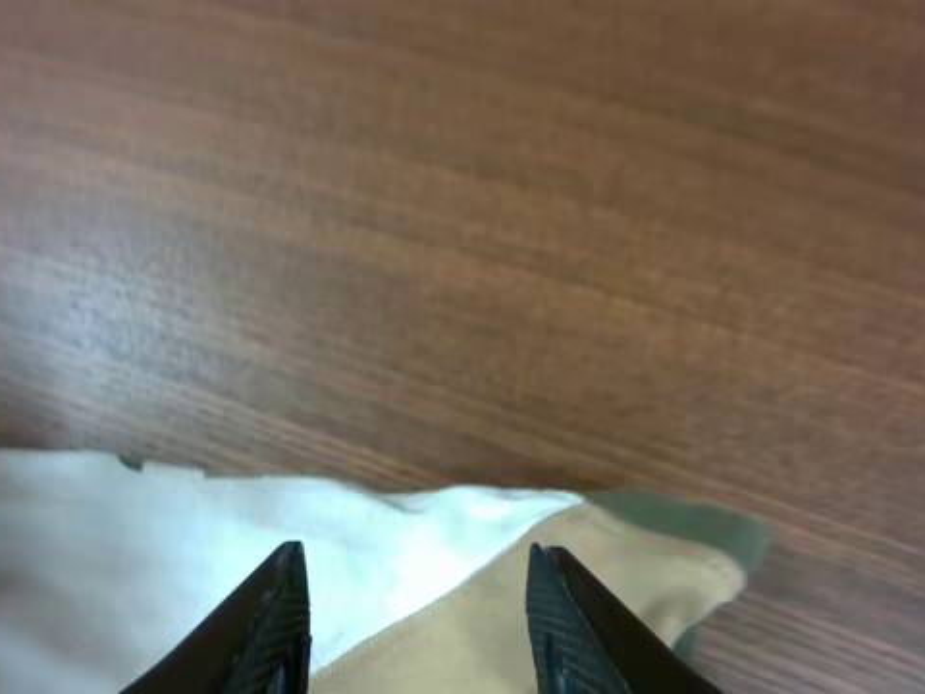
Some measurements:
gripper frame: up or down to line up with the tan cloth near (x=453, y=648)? Down.
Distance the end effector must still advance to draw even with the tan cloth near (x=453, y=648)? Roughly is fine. 4 centimeters.
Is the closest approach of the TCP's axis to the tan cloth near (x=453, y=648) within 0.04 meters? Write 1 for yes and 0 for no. 0
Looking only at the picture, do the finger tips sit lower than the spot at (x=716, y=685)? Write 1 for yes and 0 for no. 0.
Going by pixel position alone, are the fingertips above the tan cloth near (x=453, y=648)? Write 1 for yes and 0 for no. 1.
